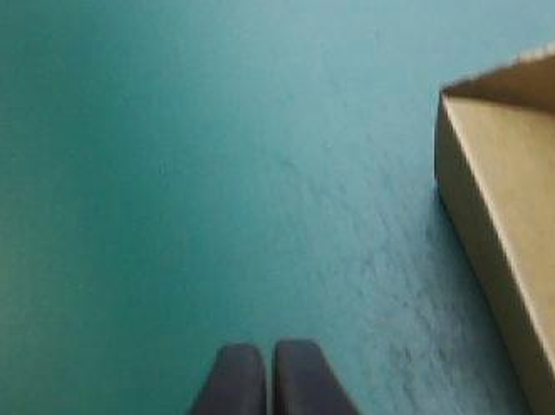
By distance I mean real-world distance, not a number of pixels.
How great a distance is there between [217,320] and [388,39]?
8.06 inches

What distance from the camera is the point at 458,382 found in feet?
1.39

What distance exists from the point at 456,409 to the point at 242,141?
0.20 m

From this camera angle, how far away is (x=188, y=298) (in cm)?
46.4

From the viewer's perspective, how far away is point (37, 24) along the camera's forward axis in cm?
55.9

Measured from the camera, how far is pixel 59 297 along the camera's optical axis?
0.48m

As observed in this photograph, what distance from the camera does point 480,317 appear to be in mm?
433

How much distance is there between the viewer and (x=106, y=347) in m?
0.46

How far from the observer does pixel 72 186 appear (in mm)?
505

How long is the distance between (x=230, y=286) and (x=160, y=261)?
0.04m

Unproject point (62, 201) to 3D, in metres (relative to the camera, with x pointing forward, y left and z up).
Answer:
(0.501, 0.130, 0.004)

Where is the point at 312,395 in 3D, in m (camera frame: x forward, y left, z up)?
(0.099, -0.004, -0.022)

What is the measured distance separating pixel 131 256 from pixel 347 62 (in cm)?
17.8

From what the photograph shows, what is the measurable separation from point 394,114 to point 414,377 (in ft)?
0.51

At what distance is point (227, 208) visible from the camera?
0.48 metres

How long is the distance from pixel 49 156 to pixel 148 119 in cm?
6.6

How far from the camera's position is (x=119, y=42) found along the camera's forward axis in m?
0.54

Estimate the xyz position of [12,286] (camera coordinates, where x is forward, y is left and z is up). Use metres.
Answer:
(0.484, 0.155, -0.046)
